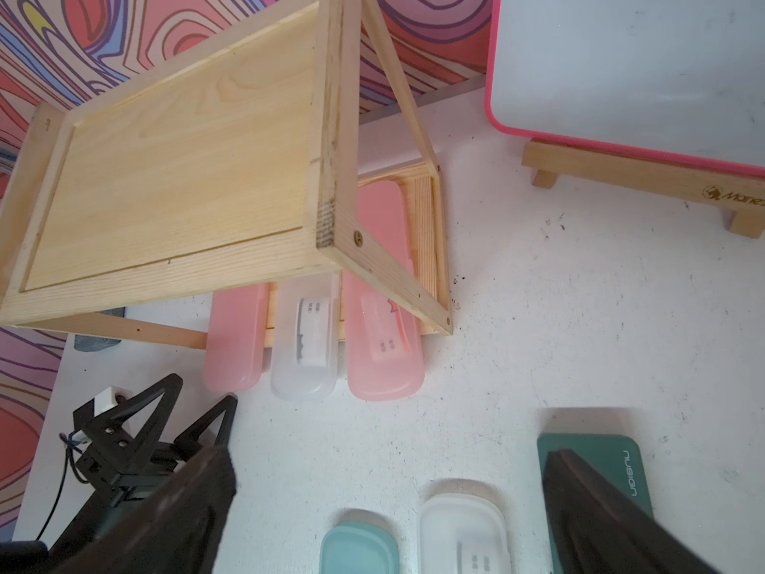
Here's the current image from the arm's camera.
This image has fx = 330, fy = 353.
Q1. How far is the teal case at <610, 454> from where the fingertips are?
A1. 22.6 centimetres

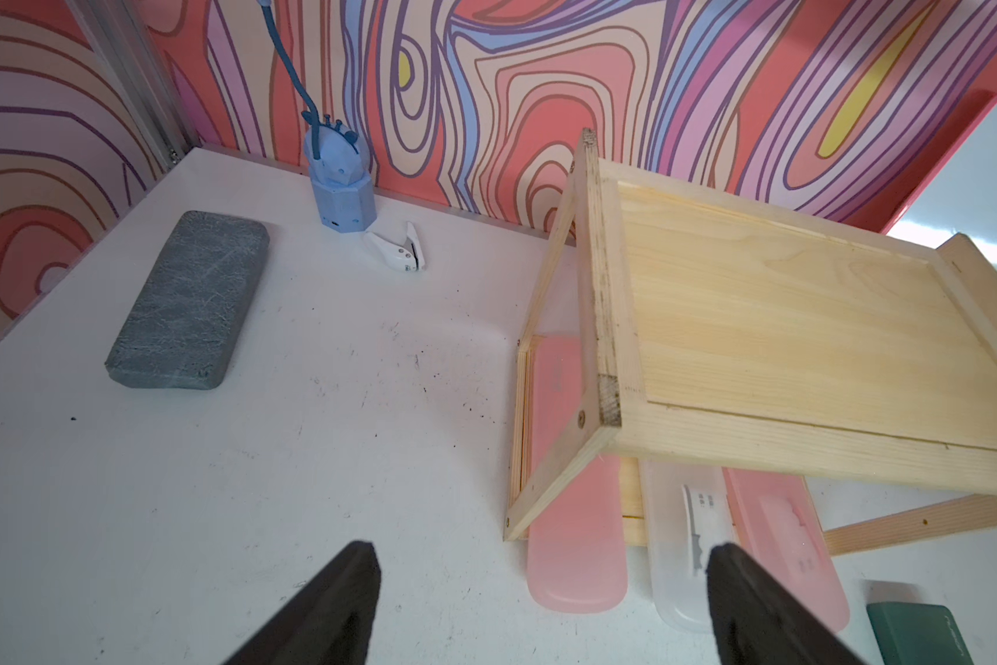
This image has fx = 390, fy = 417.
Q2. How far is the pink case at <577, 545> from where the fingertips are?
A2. 22.3 centimetres

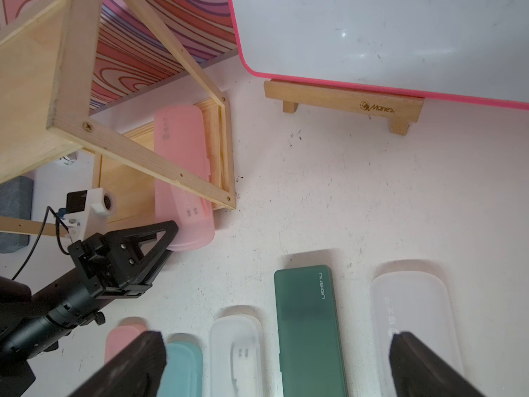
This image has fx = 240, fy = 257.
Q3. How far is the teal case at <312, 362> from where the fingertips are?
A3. 19.9 centimetres

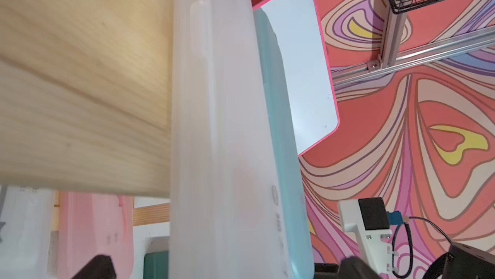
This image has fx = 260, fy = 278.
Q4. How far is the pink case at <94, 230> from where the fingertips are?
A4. 20.5 centimetres

